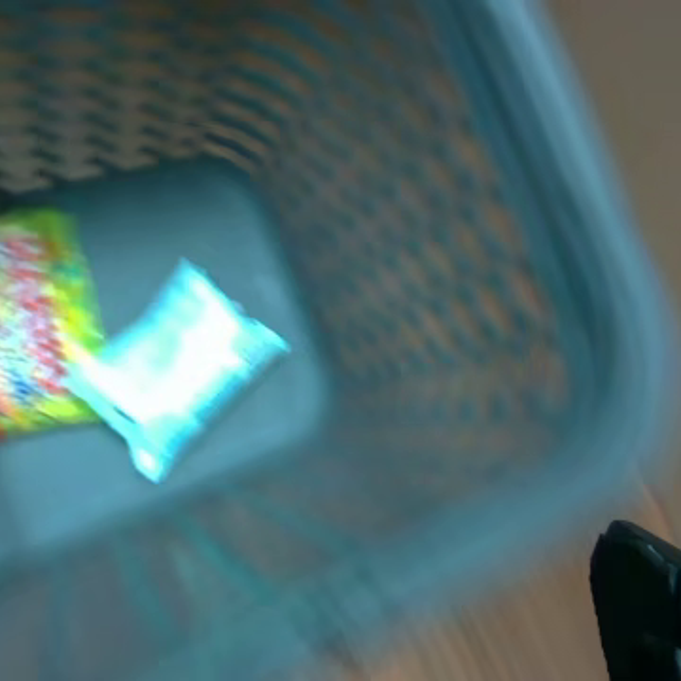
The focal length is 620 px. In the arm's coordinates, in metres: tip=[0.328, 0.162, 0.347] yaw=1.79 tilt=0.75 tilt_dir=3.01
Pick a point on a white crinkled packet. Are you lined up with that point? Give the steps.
White crinkled packet: pixel (186, 358)
Spot straight below the gripper: (127, 505)
Error right in the picture ≈ 0.032 m
Error up in the picture ≈ 0.097 m
Picture right, in the arm's axes = (cos(yaw), sin(yaw)) = (cos(1.79), sin(1.79)) = (-0.217, 0.976)
Picture up, in the arm's axes = (-sin(yaw), cos(yaw)) = (-0.976, -0.217)
Move = error right · picture right + error up · picture up = 0.032 · (-0.217, 0.976) + 0.097 · (-0.976, -0.217) = (-0.102, 0.010) m
New position = tip + move = (0.328, 0.162) + (-0.102, 0.010) = (0.226, 0.172) m
Length of the move = √((-0.102)² + 0.010²) = 0.102 m
Lined up (within 0.02 m)? 0.102 ≥ 0.02, so no
